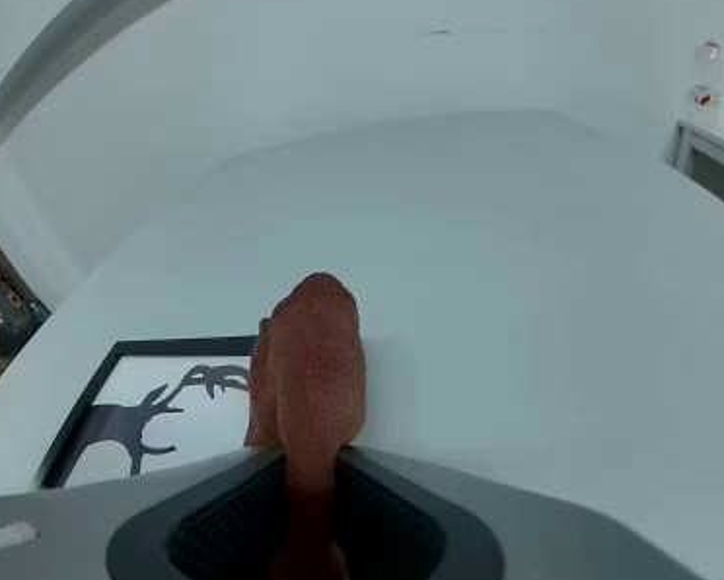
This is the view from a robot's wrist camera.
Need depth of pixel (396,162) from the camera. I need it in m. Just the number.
0.454
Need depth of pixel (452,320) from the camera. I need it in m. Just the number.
0.193
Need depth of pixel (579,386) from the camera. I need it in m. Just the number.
0.142
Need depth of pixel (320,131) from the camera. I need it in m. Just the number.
0.848
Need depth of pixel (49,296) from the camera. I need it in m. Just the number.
1.255
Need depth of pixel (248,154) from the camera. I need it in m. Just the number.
0.826
